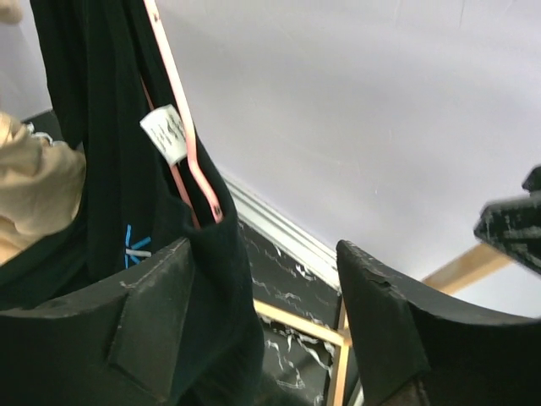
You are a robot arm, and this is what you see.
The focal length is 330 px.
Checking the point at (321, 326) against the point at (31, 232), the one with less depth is the point at (31, 232).
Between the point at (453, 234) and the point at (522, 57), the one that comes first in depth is the point at (522, 57).
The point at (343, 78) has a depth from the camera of four hundred forty-seven millimetres.
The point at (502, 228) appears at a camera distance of one hundred eighty-five millimetres.
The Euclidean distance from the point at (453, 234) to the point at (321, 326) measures two hundred forty-four millimetres.
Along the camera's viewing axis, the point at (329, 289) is five hundred sixty-two millimetres out.
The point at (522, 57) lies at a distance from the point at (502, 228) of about two hundred fifty-two millimetres.
